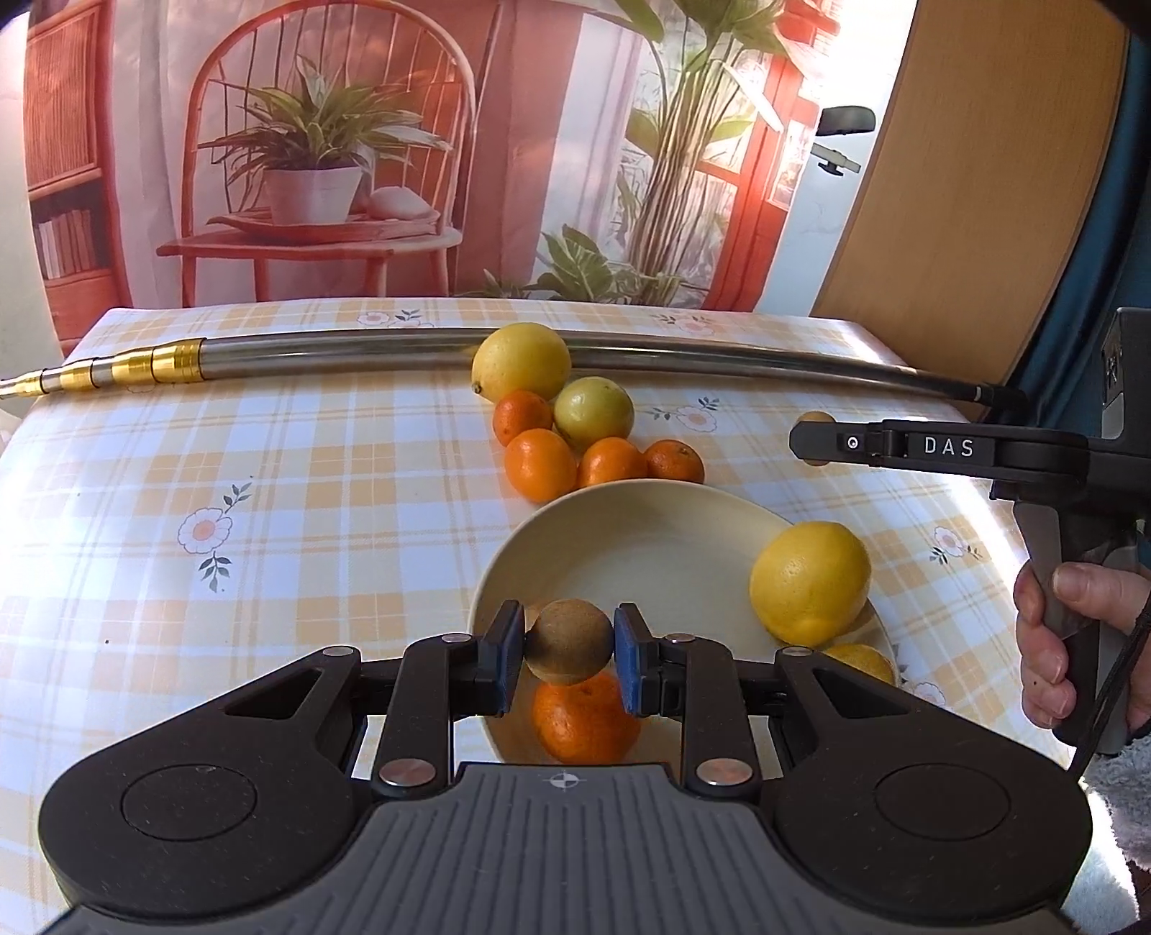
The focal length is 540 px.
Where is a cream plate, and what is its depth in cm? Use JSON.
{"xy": [669, 546], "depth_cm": 27.0}
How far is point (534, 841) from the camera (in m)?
0.048
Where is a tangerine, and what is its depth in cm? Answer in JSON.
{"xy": [537, 459], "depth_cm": 27.0}
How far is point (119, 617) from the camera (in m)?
0.181
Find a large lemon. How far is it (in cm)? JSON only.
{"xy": [813, 572], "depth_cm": 21.1}
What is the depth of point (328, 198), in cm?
60.4
